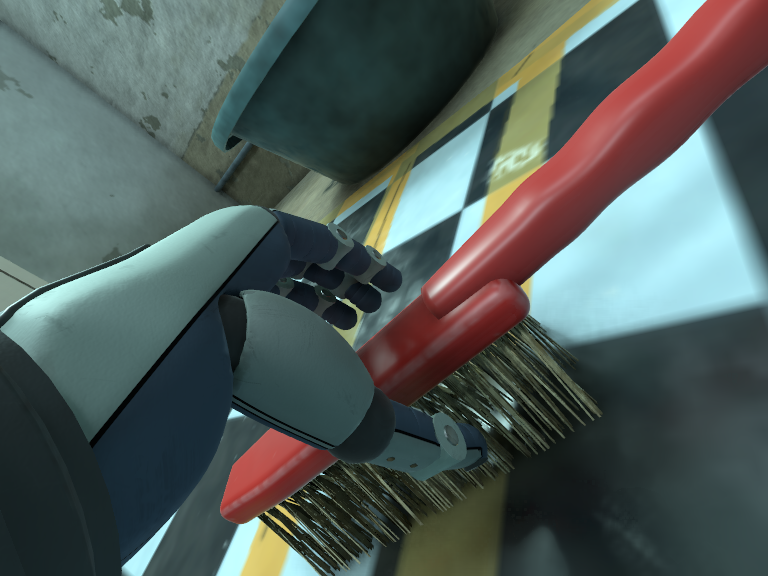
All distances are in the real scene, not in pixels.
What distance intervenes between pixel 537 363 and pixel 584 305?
0.035 meters

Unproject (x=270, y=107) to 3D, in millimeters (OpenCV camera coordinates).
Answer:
(-146, -232, 516)

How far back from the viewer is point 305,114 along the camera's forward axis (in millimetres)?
522

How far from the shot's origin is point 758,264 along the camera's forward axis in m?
0.129

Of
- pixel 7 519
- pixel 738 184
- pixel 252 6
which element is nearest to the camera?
pixel 7 519

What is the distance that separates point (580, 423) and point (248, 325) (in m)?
0.121

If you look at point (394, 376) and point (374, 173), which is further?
point (374, 173)

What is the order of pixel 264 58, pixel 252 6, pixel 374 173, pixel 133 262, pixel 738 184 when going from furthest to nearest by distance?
pixel 252 6
pixel 374 173
pixel 264 58
pixel 738 184
pixel 133 262

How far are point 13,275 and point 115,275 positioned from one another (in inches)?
32.37

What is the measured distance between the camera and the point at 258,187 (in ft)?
5.081

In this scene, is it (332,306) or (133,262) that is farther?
(332,306)

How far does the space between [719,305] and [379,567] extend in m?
0.161

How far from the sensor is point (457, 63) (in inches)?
20.59

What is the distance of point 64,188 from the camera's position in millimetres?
1265

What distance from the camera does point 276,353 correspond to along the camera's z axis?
7.7 cm

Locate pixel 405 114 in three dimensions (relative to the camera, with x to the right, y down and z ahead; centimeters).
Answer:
(2.9, -23.0, 53.4)

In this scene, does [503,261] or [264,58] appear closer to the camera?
[503,261]

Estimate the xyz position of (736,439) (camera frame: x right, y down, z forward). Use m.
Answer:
(0.093, 0.040, 0.107)

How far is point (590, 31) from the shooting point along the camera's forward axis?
336 millimetres

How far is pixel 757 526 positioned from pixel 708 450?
0.019 m

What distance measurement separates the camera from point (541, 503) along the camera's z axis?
0.441ft

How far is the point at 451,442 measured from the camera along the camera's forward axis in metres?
0.110

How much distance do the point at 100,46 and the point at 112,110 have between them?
0.227m
